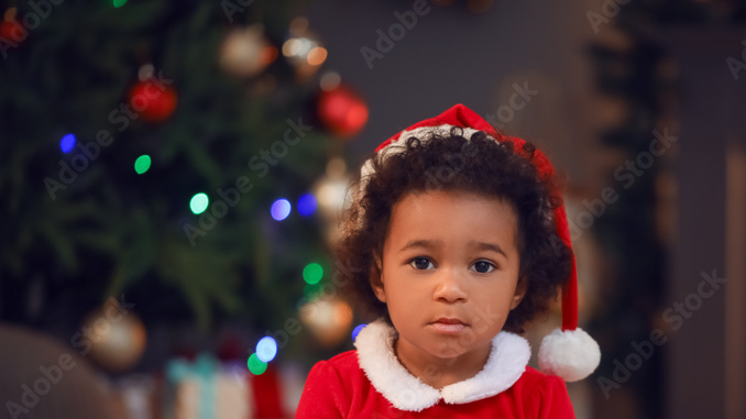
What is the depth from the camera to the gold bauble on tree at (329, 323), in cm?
298.2
